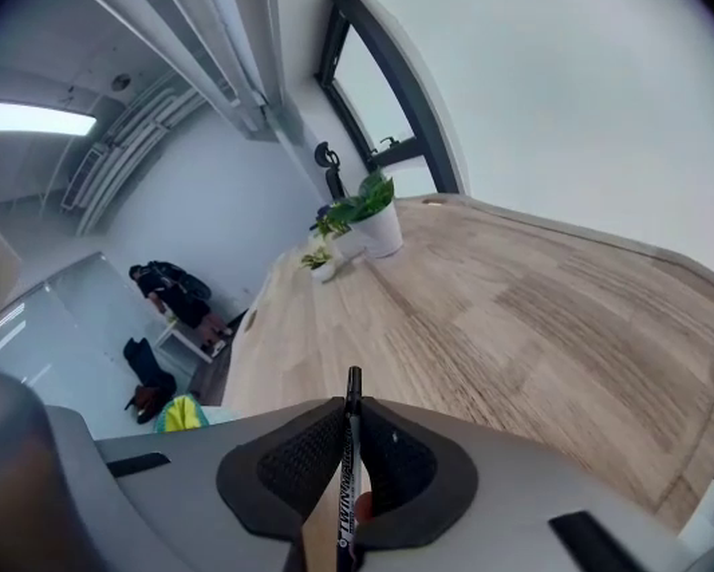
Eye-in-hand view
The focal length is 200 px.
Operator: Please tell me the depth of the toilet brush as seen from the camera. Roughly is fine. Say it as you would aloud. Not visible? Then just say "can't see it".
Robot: can't see it
